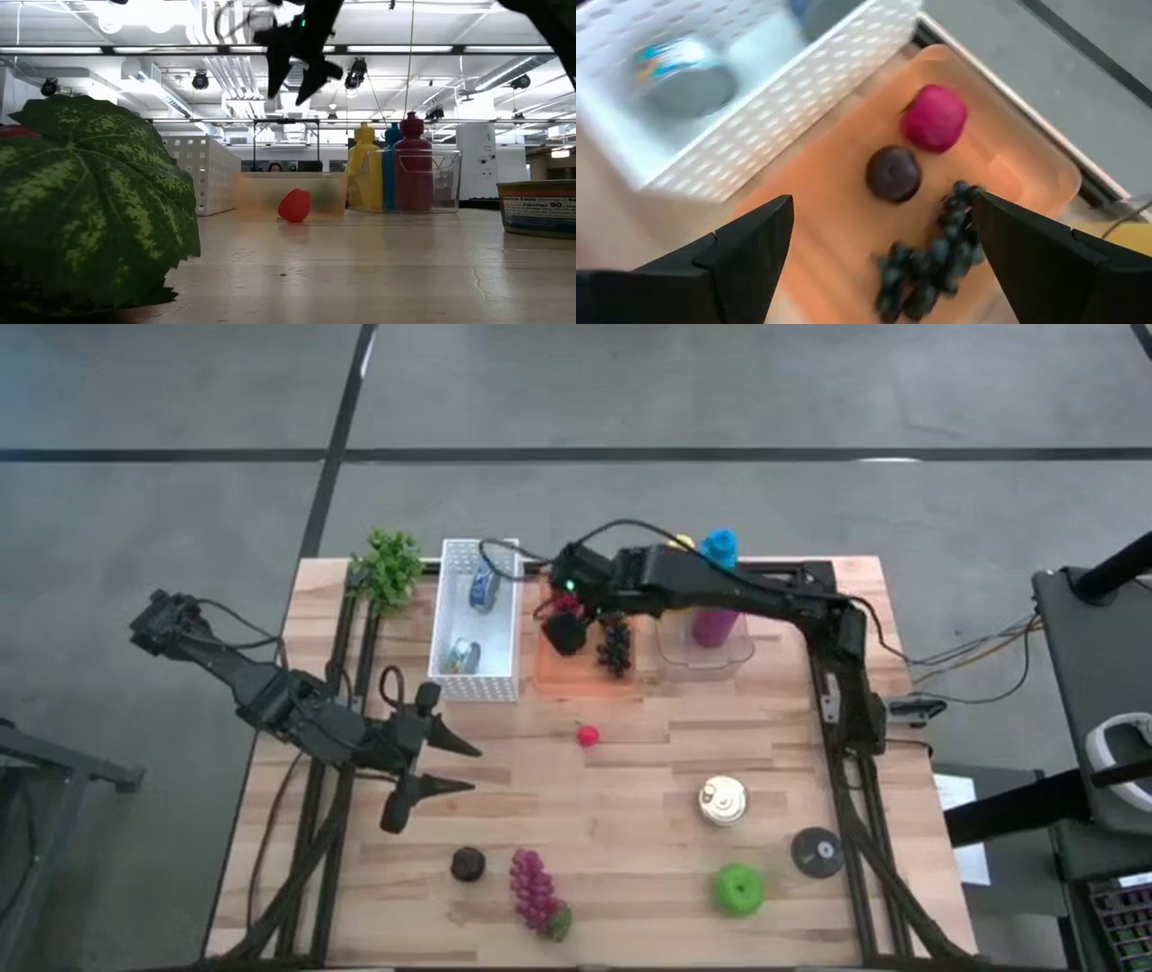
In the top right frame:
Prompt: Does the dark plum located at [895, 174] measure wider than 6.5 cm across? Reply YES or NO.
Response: NO

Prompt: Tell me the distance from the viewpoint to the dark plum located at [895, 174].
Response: That's 27 cm.

